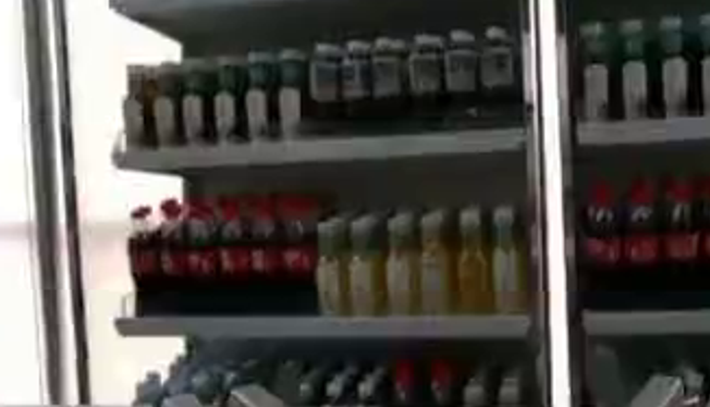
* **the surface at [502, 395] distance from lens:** 1382 millimetres
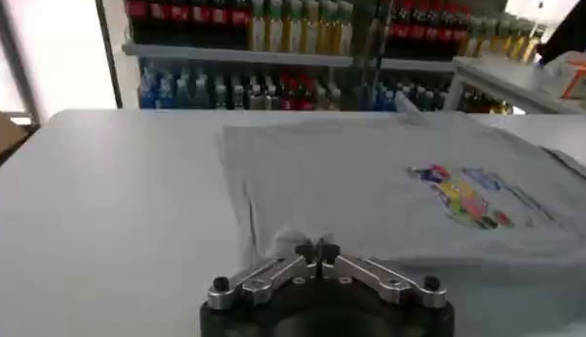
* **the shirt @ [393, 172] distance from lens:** 459 millimetres
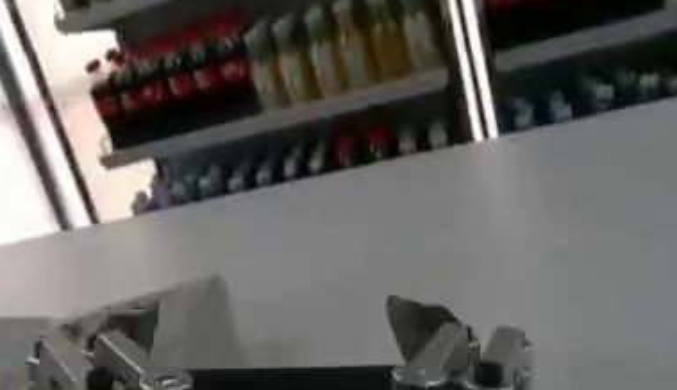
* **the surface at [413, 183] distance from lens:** 555 millimetres
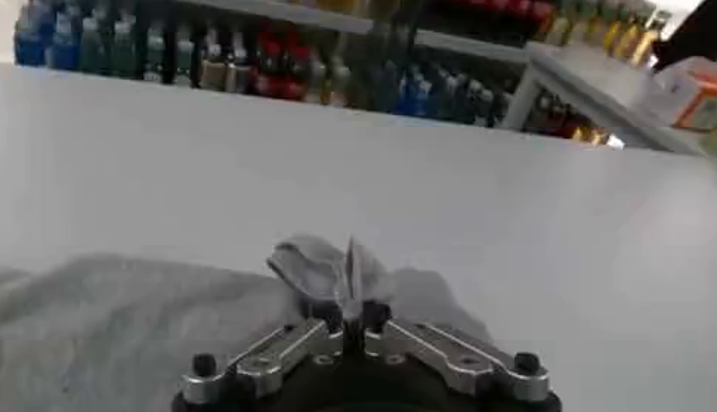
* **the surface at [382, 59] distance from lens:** 1279 millimetres
